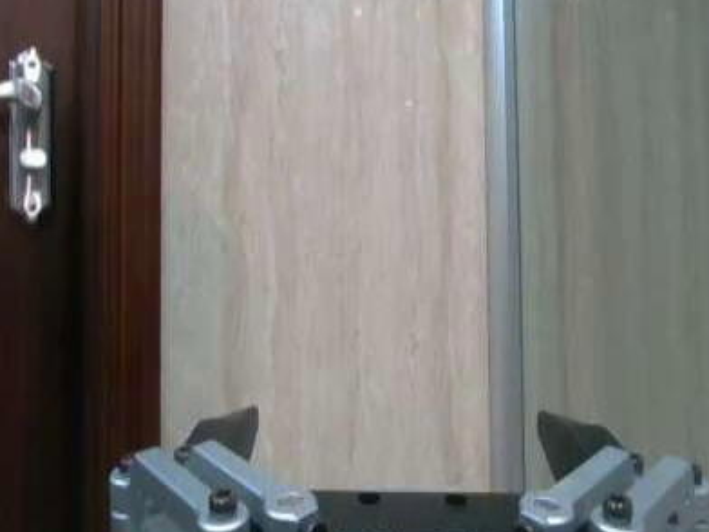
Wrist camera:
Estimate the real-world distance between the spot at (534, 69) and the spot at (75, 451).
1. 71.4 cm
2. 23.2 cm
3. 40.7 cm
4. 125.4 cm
1. 71.4 cm
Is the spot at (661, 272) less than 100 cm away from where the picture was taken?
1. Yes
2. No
1. Yes
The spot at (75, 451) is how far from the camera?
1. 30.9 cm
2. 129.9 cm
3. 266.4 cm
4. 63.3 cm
4. 63.3 cm
